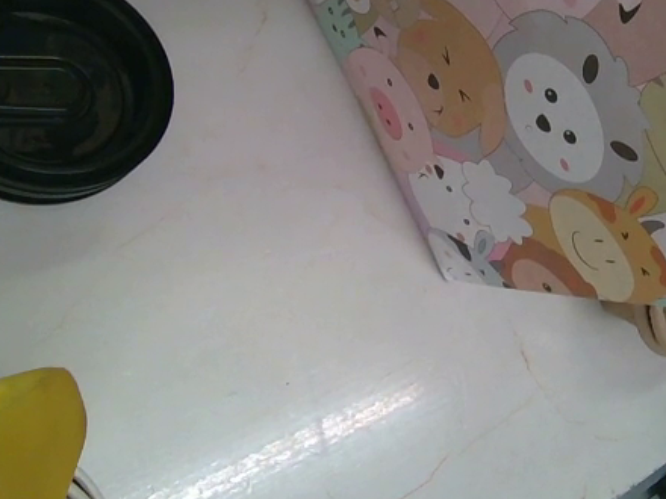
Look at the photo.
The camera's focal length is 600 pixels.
A stop to keep the black round lid from being shoved away by the gripper should go on which side of the black round lid, left or right, in the camera's view?
left
Would the black round lid appear on the right or left if this photo were shown unmirrored?
left
